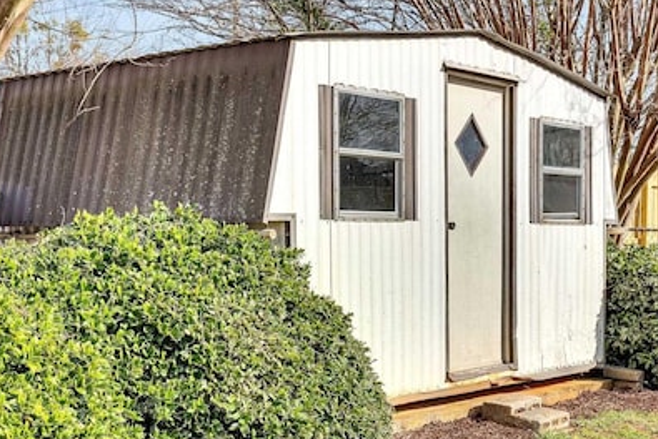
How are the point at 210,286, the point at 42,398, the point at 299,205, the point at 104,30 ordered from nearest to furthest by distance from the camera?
the point at 42,398
the point at 210,286
the point at 299,205
the point at 104,30

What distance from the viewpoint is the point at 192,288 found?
3911 mm

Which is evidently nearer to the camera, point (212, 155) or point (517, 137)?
point (212, 155)

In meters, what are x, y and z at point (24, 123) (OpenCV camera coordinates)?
(-2.46, -0.77, 7.05)

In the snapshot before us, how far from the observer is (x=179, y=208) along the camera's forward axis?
4.48 m

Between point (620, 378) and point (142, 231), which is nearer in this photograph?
point (142, 231)

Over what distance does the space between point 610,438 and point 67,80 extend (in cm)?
471

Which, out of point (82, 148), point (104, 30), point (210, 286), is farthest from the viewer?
point (104, 30)

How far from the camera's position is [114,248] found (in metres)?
3.96

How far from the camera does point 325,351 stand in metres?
4.26

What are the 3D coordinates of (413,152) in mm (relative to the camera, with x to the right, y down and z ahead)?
(552, -437, 5565)

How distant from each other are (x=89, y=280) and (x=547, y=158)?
4049 mm

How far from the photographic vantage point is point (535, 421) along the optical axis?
5551mm

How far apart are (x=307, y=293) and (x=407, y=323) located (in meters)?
1.25

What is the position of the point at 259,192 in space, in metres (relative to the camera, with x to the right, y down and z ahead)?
(-0.39, -0.15, 4.81)

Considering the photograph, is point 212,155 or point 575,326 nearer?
point 212,155

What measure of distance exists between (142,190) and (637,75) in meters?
5.58

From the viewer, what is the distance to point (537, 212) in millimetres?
6458

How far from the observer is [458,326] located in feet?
19.4

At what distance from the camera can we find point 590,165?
276 inches

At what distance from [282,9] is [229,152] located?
20.0 ft

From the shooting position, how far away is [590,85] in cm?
695

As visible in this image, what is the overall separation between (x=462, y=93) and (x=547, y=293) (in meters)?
1.73
